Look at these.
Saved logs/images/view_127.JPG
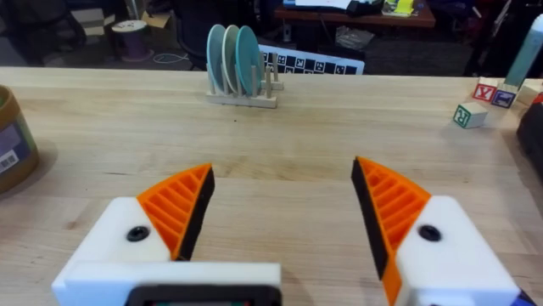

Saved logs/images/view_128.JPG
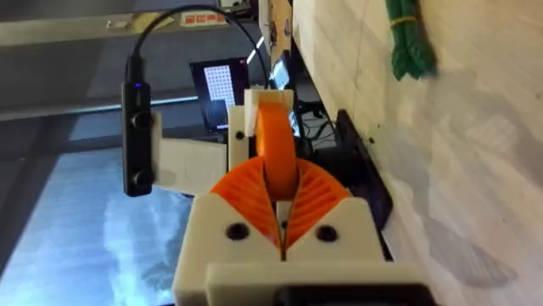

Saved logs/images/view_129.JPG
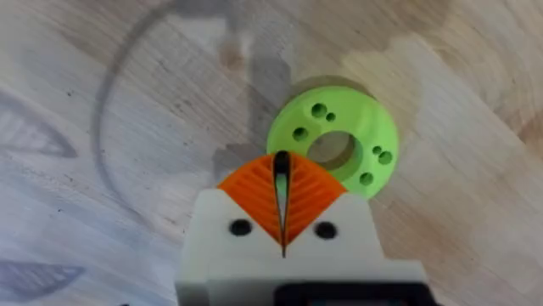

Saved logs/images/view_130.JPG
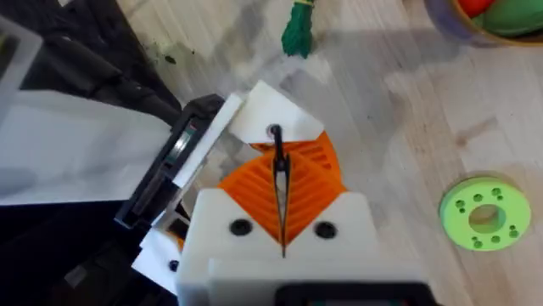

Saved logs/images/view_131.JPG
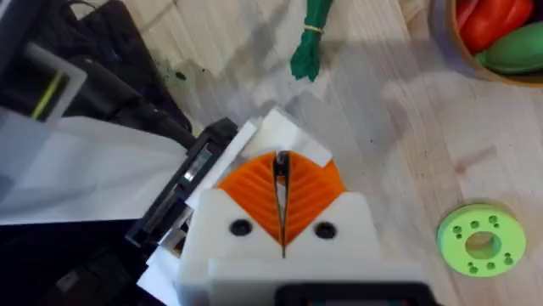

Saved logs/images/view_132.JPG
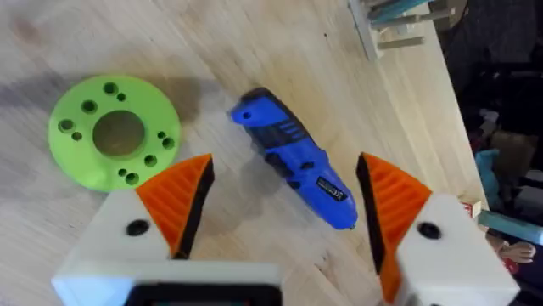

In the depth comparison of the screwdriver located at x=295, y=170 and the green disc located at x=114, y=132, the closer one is the green disc.
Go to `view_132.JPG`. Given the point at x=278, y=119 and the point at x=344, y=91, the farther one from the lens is the point at x=344, y=91.
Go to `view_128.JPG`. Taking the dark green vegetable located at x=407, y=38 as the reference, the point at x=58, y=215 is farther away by 2.19 metres.
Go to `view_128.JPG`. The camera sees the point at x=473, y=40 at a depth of 0.23 metres.
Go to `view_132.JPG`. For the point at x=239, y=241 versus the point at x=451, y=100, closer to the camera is the point at x=239, y=241.
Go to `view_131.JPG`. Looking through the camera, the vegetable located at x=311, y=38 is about 0.33 metres away.
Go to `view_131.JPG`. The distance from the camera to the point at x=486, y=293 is 0.39 metres.
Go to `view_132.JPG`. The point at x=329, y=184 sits 0.32 metres from the camera.
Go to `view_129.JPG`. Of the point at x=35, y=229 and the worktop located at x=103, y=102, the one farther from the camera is the point at x=35, y=229.
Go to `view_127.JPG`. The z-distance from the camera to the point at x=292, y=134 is 0.48 metres.
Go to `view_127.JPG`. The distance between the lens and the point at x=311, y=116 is 0.52 metres.
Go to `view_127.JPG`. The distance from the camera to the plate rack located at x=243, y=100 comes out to 0.54 metres.
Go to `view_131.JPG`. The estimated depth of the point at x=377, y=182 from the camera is 0.38 metres.
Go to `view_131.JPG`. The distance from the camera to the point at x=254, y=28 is 0.36 metres.
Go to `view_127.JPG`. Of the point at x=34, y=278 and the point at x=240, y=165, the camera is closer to the point at x=34, y=278.
